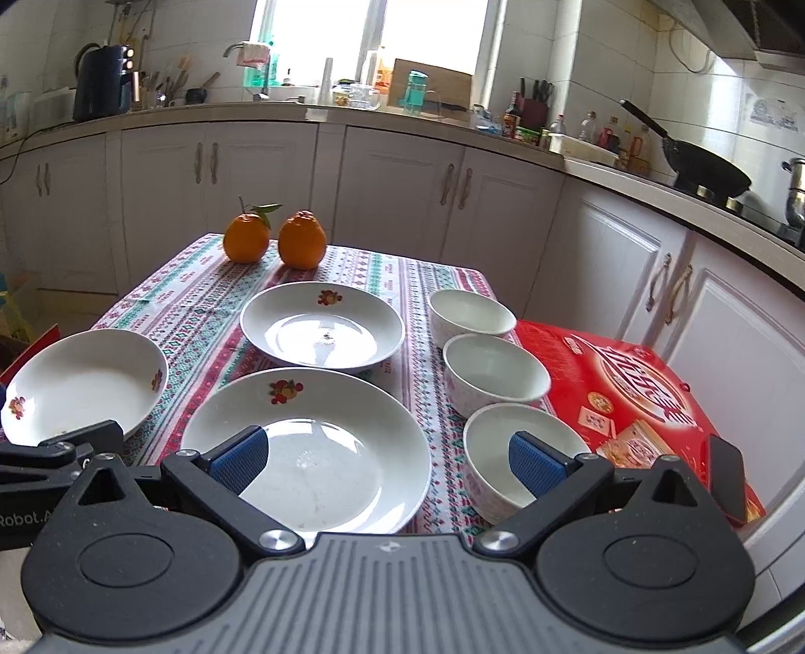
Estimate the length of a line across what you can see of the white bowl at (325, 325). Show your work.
Physical span ≈ 18.2 cm
Edge pixels: (240, 316), (404, 334)
Span in the image = √((404 - 240)² + (334 - 316)²) = 165 px
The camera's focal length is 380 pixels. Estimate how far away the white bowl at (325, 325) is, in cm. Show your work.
Depth = focal length × physical span / span in the image = 380 × 18.2 / 165 = 41.9 cm
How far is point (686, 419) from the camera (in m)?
0.42
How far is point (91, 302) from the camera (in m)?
1.25
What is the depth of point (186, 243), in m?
1.18
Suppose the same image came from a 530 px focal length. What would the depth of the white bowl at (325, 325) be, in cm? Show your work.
Depth = focal length × physical span / span in the image = 530 × 18.2 / 165 = 58.5 cm
